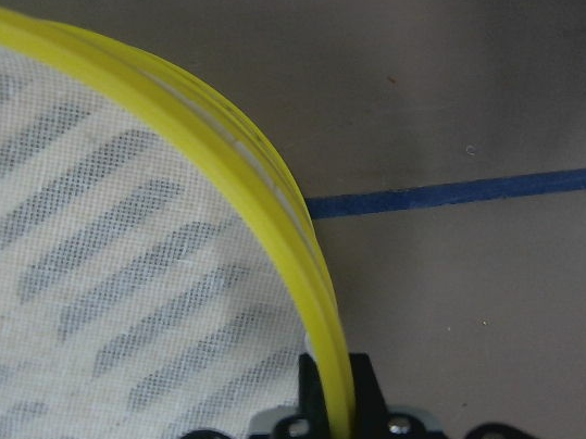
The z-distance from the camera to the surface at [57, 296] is 0.148 meters.
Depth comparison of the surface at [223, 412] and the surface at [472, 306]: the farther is the surface at [472, 306].
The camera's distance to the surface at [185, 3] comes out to 0.218 meters.
